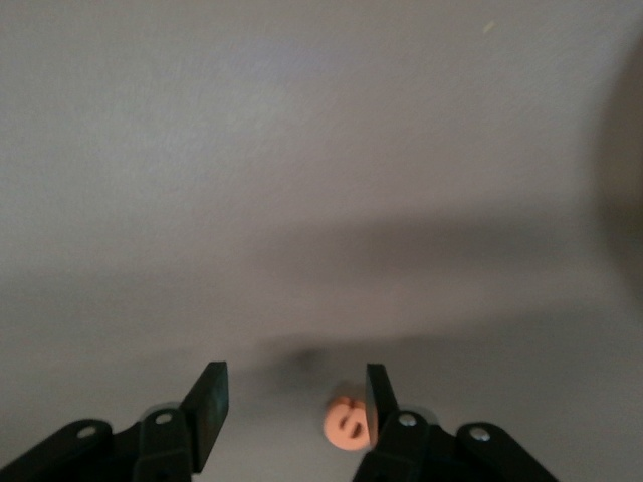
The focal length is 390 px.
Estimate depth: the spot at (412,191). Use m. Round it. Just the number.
0.18
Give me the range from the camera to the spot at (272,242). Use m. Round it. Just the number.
0.19
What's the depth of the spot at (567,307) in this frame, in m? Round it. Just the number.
0.19
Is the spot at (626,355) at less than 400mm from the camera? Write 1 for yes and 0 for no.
1
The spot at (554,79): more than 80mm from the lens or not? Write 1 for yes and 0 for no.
1
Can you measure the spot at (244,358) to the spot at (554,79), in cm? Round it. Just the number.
20
